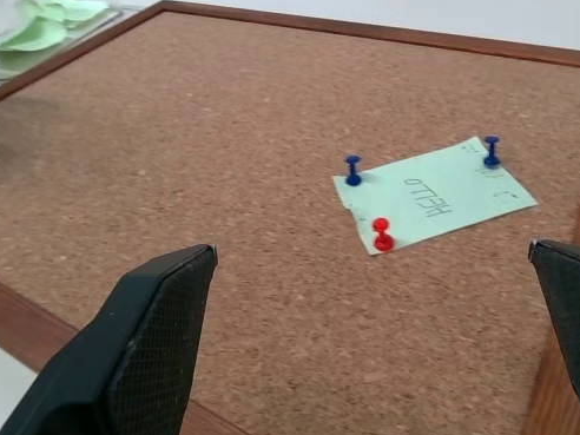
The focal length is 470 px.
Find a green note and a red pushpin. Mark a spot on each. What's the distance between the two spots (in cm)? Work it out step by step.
Green note: at (435, 193), depth ≈ 20.1 cm
Red pushpin: at (382, 235), depth ≈ 18.3 cm
Gap across the image ≈ 3.0 cm
Depth gap = 20.1 - 18.3 = 1.8 cm
Total distance = √(gap across the image² + depth gap²) = √(3.0² + 1.8²) = 3.5 cm
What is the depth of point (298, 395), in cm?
14.2
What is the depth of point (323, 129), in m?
0.246
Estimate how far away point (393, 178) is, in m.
0.211
